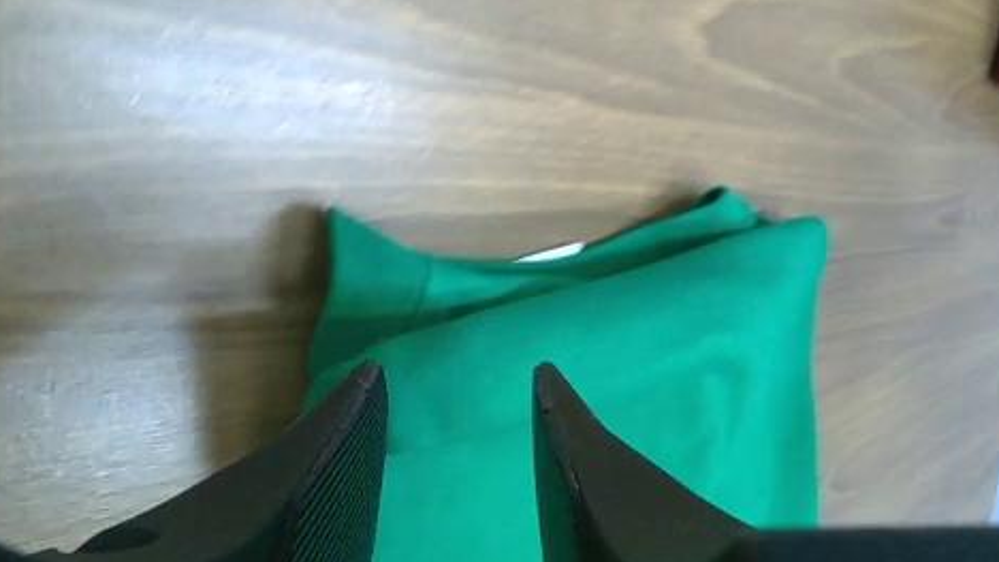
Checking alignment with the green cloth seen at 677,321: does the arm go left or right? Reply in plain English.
The green cloth seen at 677,321 is positioned to the gripper's right.
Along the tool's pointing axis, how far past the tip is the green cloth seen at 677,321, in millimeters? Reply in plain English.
Only counting the approach direction, the green cloth seen at 677,321 is forward of the fingertip plane by 72 millimeters.
